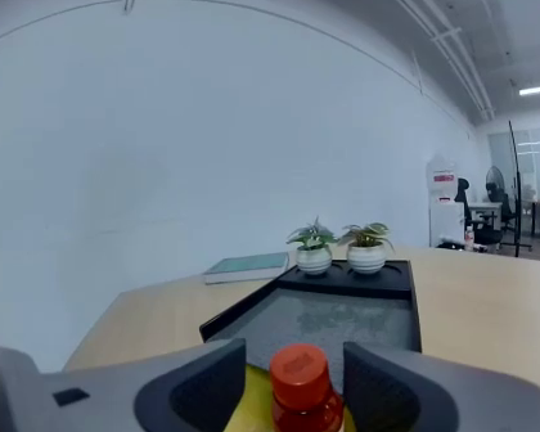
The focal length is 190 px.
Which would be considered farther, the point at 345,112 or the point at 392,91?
the point at 392,91

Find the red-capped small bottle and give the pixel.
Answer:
(311,431)

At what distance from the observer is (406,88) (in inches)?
62.19

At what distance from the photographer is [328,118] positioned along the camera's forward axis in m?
1.067

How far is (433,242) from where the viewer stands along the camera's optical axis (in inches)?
61.92

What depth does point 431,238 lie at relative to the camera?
5.243 ft

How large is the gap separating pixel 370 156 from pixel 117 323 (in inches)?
59.35

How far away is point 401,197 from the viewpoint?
53.78 inches

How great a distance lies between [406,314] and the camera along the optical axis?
16.1 cm

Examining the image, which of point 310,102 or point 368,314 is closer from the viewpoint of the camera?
point 368,314

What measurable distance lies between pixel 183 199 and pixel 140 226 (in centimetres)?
18.7

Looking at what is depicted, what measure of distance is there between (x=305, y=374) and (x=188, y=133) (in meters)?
0.868

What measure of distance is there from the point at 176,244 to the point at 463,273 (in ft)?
2.954

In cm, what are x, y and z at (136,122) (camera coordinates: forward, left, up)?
(67.0, 51.8, 37.4)

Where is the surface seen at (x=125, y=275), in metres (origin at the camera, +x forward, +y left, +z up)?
(0.620, 0.545, -0.202)

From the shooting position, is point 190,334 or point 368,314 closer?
point 368,314

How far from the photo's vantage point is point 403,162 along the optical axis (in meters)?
1.402

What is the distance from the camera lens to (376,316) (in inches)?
6.81
